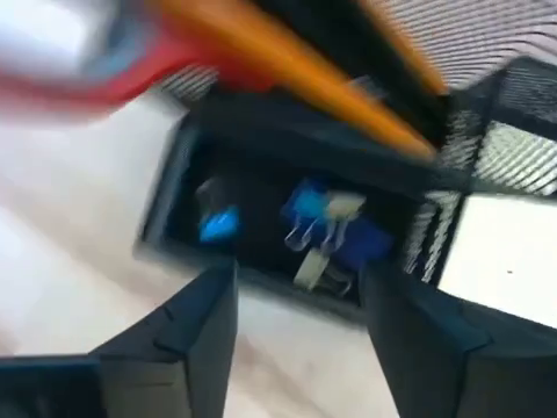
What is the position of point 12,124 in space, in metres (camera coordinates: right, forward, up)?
(-0.134, 0.186, 0.042)

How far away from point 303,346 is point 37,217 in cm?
14.7

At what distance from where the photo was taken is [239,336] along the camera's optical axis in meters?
0.184

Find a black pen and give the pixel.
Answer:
[378, 52]

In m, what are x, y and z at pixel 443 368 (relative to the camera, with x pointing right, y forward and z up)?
(0.029, 0.067, -0.028)

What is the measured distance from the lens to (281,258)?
0.588ft

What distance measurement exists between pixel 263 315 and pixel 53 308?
105 mm

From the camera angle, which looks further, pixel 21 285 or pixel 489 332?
pixel 21 285

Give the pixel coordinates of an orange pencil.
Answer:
[297,71]

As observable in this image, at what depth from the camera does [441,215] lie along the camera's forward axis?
0.172m

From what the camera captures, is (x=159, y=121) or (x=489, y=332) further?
(x=159, y=121)

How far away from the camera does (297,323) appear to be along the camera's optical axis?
0.184 m

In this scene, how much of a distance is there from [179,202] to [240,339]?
0.073 metres

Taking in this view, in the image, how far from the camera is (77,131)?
18.5 centimetres

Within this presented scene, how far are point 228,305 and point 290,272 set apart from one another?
0.099m

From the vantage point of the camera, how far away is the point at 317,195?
6.92 inches

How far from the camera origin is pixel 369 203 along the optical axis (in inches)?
6.96

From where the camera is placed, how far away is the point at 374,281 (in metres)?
0.096
